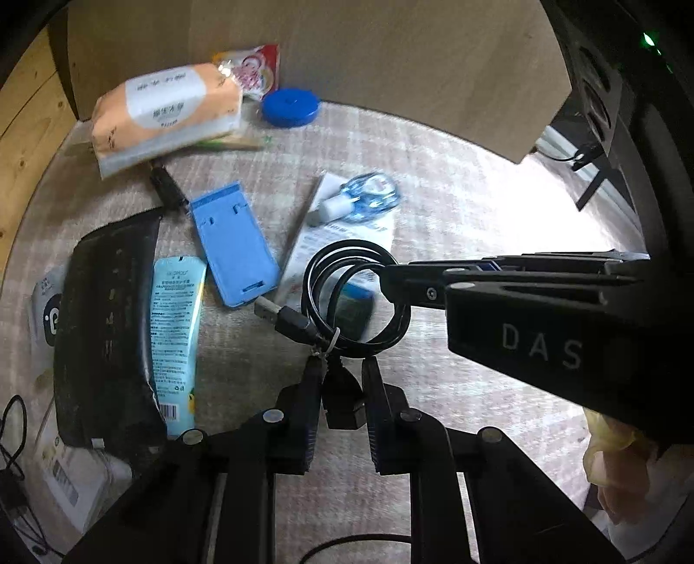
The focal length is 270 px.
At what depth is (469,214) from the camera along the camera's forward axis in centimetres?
21.8

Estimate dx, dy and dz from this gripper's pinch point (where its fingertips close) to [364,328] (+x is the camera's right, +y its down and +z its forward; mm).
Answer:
(13, -12, 28)

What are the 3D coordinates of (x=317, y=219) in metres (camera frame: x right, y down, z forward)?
(-0.017, -0.047, 0.172)

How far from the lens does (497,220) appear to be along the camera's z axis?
226 millimetres

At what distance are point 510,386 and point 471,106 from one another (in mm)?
296

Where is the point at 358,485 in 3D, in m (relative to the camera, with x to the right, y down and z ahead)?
(0.009, 0.126, 0.139)

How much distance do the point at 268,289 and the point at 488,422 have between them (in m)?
0.191

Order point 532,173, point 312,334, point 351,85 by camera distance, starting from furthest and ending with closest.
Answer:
point 532,173
point 351,85
point 312,334

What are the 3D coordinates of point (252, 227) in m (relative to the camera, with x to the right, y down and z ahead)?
(-0.060, -0.041, 0.165)

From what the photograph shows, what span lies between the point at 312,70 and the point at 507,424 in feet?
1.247

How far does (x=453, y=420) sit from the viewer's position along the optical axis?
16.4cm

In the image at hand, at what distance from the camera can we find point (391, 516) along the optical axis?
0.135 m

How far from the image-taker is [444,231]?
20.4cm

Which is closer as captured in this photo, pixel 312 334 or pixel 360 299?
pixel 312 334

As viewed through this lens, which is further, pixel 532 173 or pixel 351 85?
pixel 532 173

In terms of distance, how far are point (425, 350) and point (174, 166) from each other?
0.241m

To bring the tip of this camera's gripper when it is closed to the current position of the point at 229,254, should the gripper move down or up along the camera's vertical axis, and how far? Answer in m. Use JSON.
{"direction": "up", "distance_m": 0.057}

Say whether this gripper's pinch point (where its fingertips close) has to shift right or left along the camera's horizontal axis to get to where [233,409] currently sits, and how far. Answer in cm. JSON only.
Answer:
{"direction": "left", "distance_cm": 6.4}

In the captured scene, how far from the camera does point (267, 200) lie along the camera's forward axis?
0.581 feet

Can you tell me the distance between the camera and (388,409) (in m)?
0.083

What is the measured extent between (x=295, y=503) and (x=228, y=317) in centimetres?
12.7

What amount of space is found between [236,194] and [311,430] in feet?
0.524

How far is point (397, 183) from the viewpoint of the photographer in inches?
8.15

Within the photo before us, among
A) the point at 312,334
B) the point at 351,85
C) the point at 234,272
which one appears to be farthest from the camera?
the point at 351,85

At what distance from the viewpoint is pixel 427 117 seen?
0.813 ft

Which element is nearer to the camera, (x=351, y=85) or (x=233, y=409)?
(x=233, y=409)

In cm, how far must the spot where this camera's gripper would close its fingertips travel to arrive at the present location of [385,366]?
4.6
